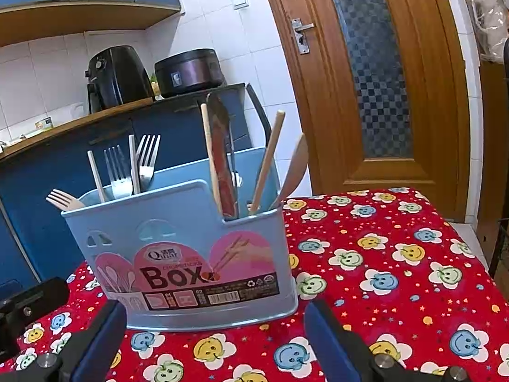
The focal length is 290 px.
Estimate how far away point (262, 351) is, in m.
0.219
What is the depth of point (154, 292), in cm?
25.0
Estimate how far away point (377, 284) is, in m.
0.242
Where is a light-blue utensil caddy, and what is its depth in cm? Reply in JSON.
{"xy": [178, 211], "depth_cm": 20.7}
